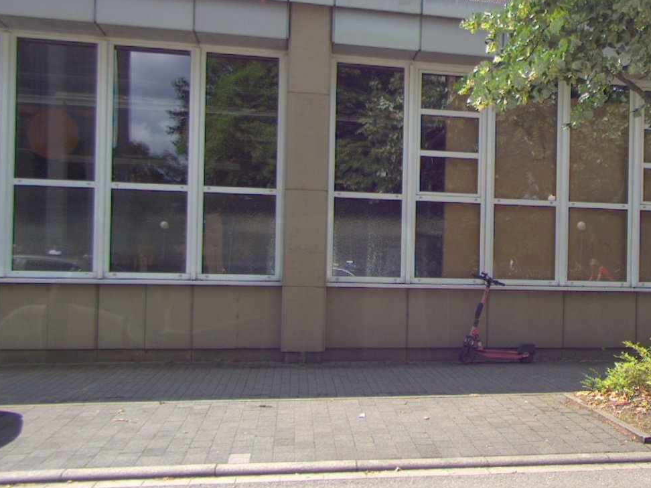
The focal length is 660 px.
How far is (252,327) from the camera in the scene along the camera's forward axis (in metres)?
9.15

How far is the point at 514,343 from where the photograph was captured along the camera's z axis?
8997 mm

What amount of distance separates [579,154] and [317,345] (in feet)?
15.7

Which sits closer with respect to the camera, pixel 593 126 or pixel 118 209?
pixel 593 126

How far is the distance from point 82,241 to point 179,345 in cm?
239

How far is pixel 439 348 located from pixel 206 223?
366cm

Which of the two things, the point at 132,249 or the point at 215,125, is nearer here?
the point at 132,249

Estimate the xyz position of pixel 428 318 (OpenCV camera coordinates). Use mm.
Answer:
(1464, 1022, 9266)

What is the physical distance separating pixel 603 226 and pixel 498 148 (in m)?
2.02

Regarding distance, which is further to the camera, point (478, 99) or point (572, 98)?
point (572, 98)

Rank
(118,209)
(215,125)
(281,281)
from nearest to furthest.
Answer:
(281,281)
(118,209)
(215,125)

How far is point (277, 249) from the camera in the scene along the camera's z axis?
29.6 ft

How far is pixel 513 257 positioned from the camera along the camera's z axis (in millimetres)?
9584

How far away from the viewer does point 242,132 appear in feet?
86.7

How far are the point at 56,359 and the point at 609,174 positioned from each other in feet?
26.7

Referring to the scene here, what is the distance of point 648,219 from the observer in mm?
9735

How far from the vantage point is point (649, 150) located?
9798mm

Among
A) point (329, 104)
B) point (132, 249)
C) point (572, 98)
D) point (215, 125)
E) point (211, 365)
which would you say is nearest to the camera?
point (572, 98)

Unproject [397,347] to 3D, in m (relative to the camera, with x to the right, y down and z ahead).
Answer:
(1.03, 1.41, 9.30)

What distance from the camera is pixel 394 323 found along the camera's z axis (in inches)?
364

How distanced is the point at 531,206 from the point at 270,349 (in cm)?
429

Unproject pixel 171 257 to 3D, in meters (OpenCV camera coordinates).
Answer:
(-2.23, 0.19, 10.21)

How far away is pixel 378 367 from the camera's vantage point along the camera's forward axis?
8246 millimetres
